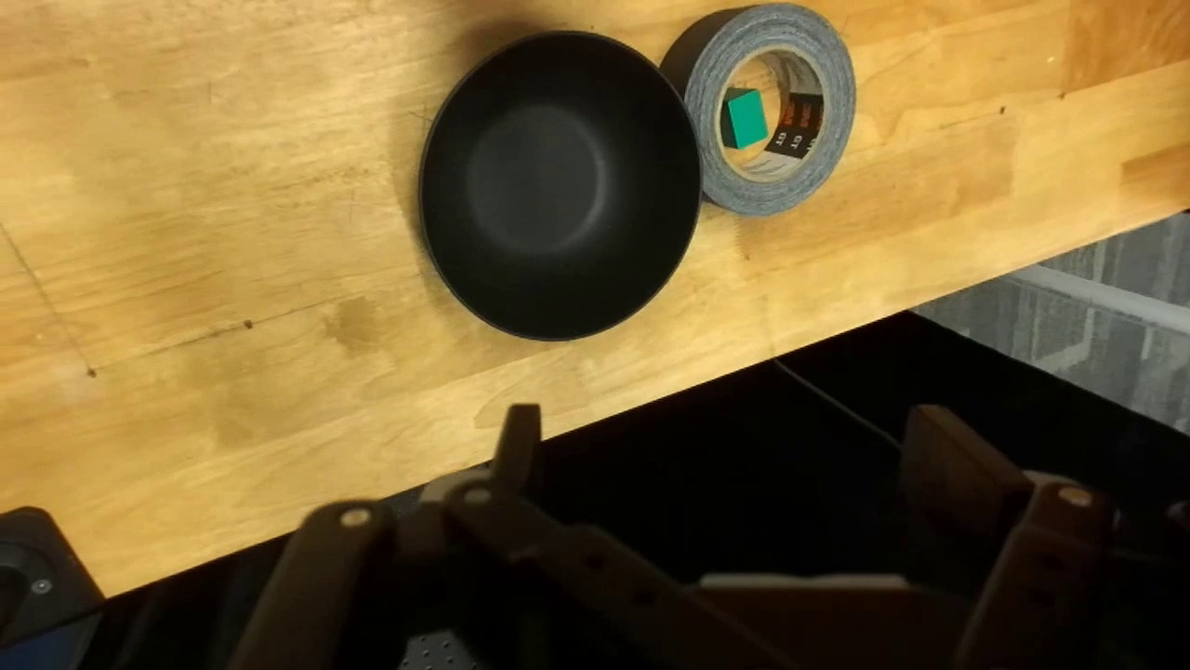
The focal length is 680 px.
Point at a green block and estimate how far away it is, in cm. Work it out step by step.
Position in the image: (747, 119)
Edge pixels: (744, 90), (744, 149)
Size in the image = 149 − 90 = 59 px
Actual size ≈ 3.6 cm
Distance from the camera = focal length × actual size / size in the image = 680 × 3.6 / 59 = 41.5 cm
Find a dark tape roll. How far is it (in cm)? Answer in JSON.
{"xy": [831, 103], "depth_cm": 44.2}
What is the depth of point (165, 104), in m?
0.357
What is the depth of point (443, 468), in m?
0.492
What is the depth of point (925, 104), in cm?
52.7
